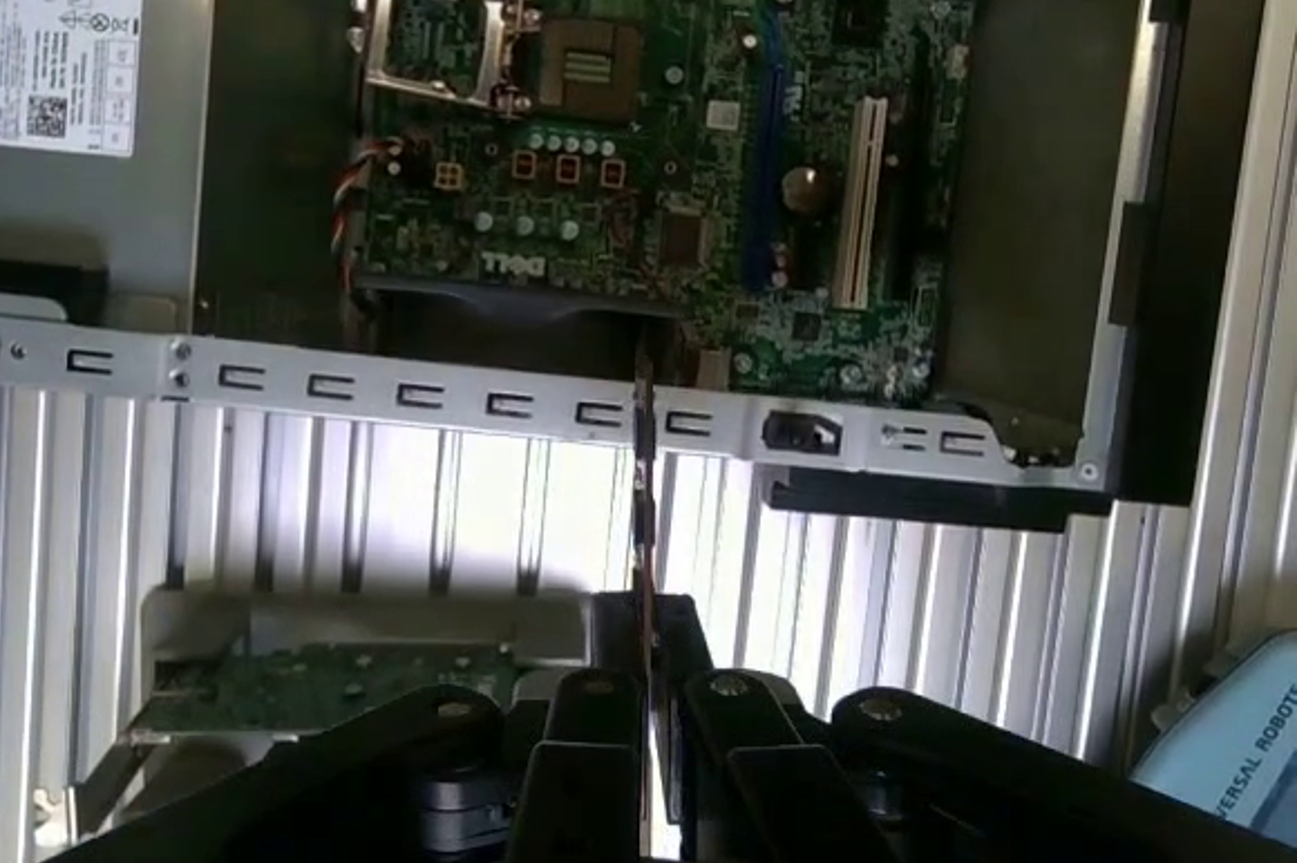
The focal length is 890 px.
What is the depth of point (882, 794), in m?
0.102
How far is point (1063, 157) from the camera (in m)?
0.292
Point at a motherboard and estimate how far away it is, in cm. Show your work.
Pixel: (663, 36)
Edge pixels: (363, 53), (962, 110)
Apparent span = √((962 - 363)² + (110 - 53)²) = 602 px
Actual span ≈ 24.6 cm
Distance from the camera = focal length × actual span / apparent span = 890 × 24.6 / 602 = 36.4 cm
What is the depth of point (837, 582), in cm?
39.5
